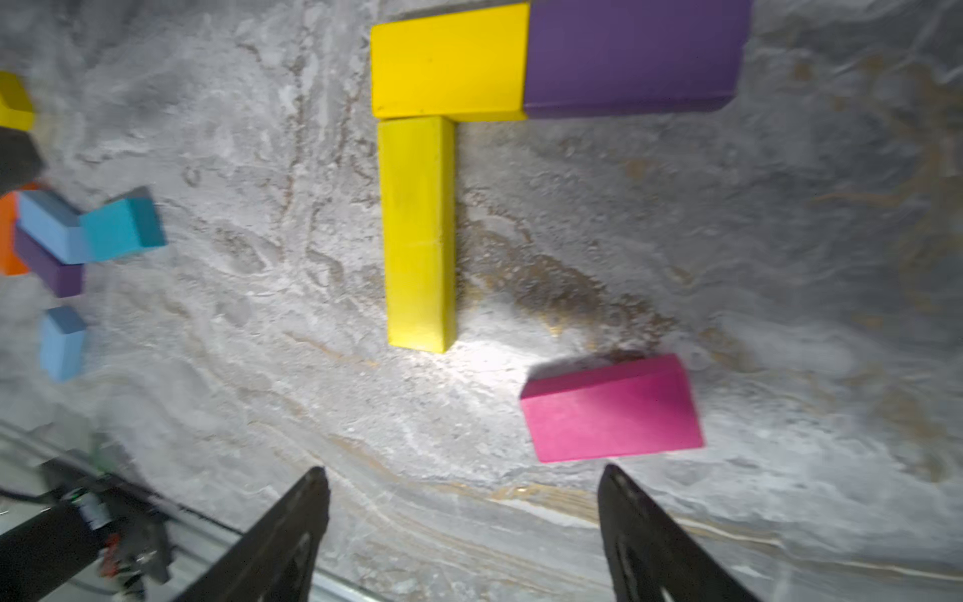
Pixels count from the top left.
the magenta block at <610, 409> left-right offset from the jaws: right 5.3 centimetres
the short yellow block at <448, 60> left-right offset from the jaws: left 0.8 centimetres
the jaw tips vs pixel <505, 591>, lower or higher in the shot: higher
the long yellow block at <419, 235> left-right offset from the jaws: left 2.1 centimetres
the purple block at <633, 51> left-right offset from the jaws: right 4.9 centimetres
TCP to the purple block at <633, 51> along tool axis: 5.9 centimetres
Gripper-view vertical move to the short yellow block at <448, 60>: up
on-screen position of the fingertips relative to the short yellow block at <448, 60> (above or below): below
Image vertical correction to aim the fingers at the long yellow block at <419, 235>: up
